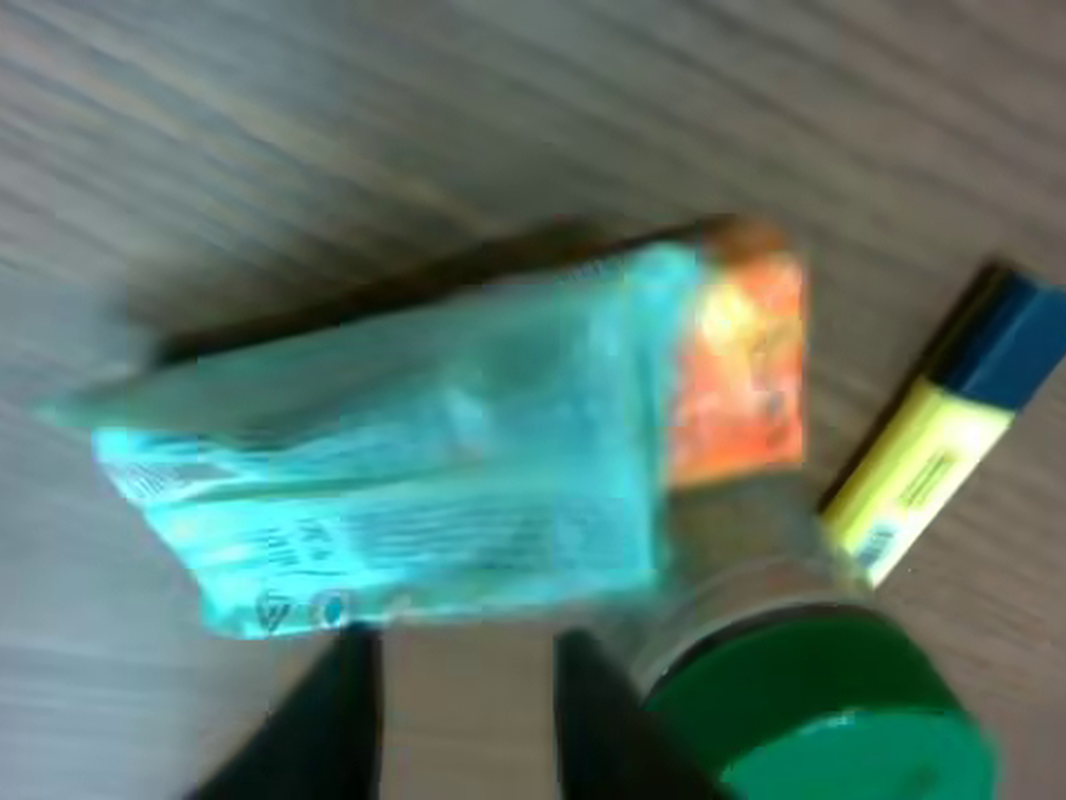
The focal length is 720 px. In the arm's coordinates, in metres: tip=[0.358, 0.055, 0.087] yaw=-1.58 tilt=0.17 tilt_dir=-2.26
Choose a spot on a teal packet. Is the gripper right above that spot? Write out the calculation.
Teal packet: at (389, 467)
Spot straight below the gripper: (438, 428)
Offset right in the picture: about -0.010 m
Offset up in the picture: about -0.010 m
Picture right, in the arm's axes = (cos(yaw), sin(yaw)) = (cos(-1.58), sin(-1.58)) = (-0.009, -1.000)
Picture up, in the arm's axes = (-sin(yaw), cos(yaw)) = (1.000, -0.009)
Move = offset right * picture right + offset up * picture up = -0.010 * (-0.009, -1.000) + (-0.010) * (1.000, -0.009) = (-0.010, 0.010) m
New position = tip + move = (0.358, 0.055) + (-0.010, 0.010) = (0.348, 0.065) m
Distance to move = sqrt((-0.010)^2 + 0.010^2) = 0.014 m
Lined up (within 0.02 m)? 0.014 < 0.02, so yes
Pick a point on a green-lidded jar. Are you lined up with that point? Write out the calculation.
Green-lidded jar: at (800, 696)
Spot straight below the gripper: (438, 428)
Offset right in the picture: about 0.066 m
Offset up in the picture: about -0.042 m
Picture right, in the arm's axes = (cos(yaw), sin(yaw)) = (cos(-1.58), sin(-1.58)) = (-0.009, -1.000)
Picture up, in the arm's axes = (-sin(yaw), cos(yaw)) = (1.000, -0.009)
Move = offset right * picture right + offset up * picture up = 0.066 * (-0.009, -1.000) + (-0.042) * (1.000, -0.009) = (-0.043, -0.066) m
New position = tip + move = (0.358, 0.055) + (-0.043, -0.066) = (0.315, -0.011) m
Distance to move = sqrt((-0.043)^2 + (-0.066)^2) = 0.079 m
Lined up (within 0.02 m)? 0.079 >= 0.02, so no
